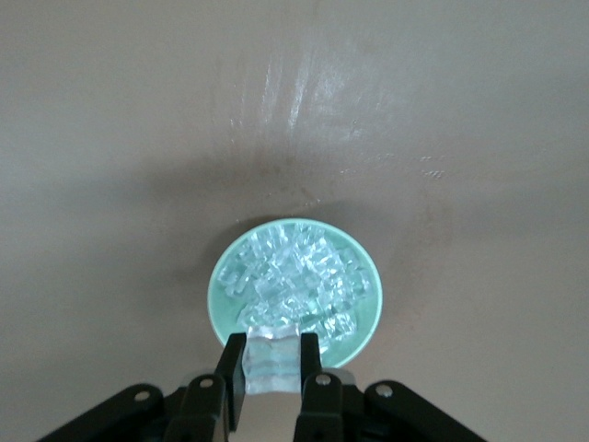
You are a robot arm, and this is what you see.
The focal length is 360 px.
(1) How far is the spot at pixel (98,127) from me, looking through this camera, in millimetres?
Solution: 290
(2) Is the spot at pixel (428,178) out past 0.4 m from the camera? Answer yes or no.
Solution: no
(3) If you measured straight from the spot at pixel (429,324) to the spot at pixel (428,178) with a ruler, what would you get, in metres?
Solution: 0.141
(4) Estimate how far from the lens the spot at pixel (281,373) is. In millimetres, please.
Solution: 144
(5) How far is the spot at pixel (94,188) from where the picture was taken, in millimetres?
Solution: 302
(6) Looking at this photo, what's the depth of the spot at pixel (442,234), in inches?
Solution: 12.5
